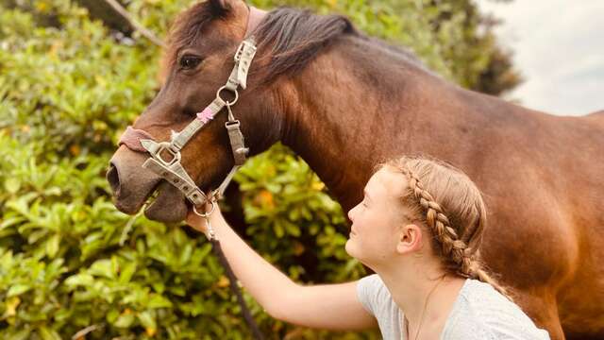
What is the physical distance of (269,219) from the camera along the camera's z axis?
114 inches

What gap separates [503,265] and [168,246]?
1610 millimetres

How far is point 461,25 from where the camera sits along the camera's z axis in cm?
956

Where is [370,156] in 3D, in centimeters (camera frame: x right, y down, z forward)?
(25, -5, 192)

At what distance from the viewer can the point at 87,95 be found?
314 centimetres

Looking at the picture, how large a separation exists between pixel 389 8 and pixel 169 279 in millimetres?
3092

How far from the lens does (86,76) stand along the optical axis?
377 centimetres

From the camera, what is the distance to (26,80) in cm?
361

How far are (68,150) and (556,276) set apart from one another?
111 inches

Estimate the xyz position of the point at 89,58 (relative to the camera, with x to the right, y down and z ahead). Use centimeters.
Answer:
(-166, -87, 413)

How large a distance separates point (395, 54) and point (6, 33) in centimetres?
461

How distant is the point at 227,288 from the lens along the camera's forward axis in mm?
2848

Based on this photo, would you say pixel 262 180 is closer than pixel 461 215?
No

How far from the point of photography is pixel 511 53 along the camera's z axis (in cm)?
1230

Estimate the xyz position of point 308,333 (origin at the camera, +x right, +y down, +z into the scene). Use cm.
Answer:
(4, 94, 303)

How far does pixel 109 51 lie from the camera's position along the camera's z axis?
4.16 meters

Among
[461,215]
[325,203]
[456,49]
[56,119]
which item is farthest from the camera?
[456,49]

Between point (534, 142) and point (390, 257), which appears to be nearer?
point (390, 257)

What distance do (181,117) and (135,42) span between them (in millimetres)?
2767

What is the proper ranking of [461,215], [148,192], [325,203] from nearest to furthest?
[461,215] → [148,192] → [325,203]

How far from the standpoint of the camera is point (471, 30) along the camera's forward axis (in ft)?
32.8

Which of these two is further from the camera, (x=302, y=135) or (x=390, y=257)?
(x=302, y=135)

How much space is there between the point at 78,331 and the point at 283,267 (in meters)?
1.19
